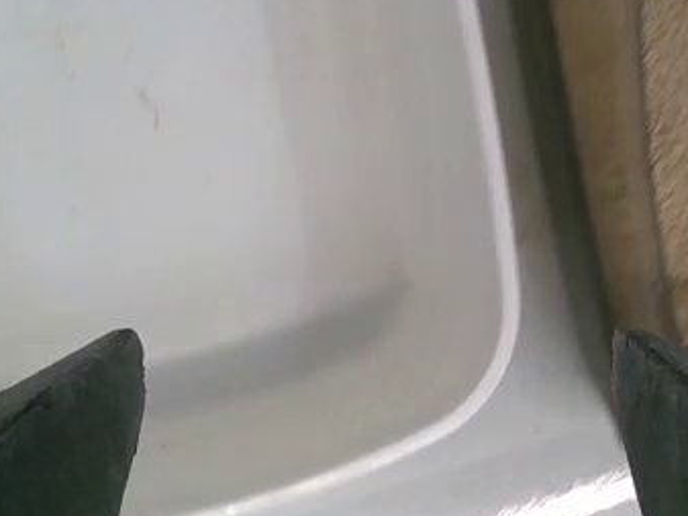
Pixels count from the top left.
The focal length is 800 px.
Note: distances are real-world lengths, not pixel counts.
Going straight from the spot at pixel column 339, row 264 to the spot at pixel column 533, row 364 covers 12.0 cm.
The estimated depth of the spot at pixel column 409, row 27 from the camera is 40.3 cm.
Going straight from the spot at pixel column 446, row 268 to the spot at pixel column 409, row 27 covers 12.4 cm.
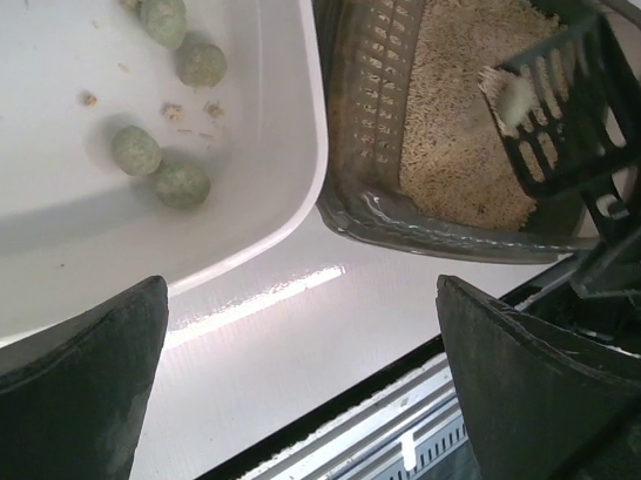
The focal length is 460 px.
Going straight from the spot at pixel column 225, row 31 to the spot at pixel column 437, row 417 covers 43.5 cm.
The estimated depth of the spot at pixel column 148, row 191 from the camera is 29.8 cm.
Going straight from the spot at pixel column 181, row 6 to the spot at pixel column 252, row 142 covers 9.7 cm.
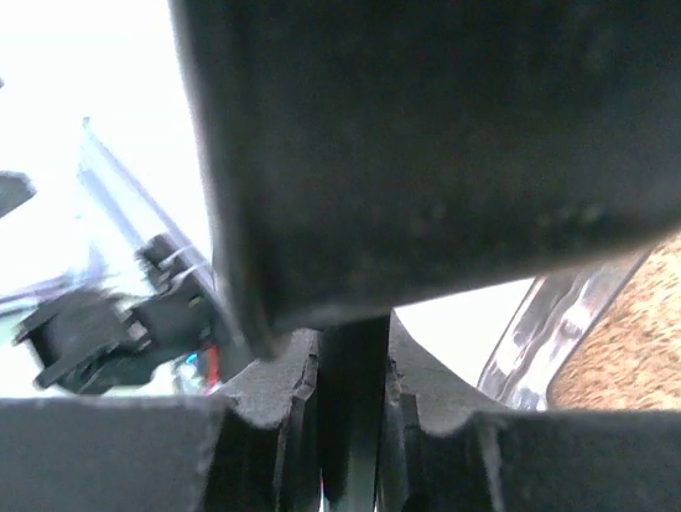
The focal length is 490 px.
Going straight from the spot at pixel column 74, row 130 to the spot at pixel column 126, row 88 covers 15.3 cm.
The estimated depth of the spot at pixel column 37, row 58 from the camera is 53.7 cm.
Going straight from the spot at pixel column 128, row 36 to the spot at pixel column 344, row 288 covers 53.2 cm.
